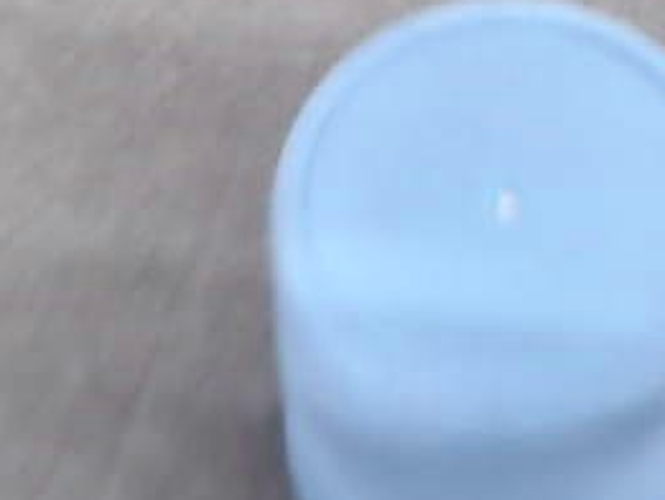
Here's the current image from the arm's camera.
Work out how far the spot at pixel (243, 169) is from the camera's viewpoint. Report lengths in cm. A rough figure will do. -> 26cm or so.
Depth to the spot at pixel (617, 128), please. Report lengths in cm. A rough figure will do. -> I'd say 14cm.
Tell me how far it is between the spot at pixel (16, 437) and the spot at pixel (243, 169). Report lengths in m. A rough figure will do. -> Straight line: 0.08m.
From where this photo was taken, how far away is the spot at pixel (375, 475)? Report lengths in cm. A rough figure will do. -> Around 15cm.
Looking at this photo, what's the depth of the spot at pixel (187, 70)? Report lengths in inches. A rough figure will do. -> Somewhere near 11in.
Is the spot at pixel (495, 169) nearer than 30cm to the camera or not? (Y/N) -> Y
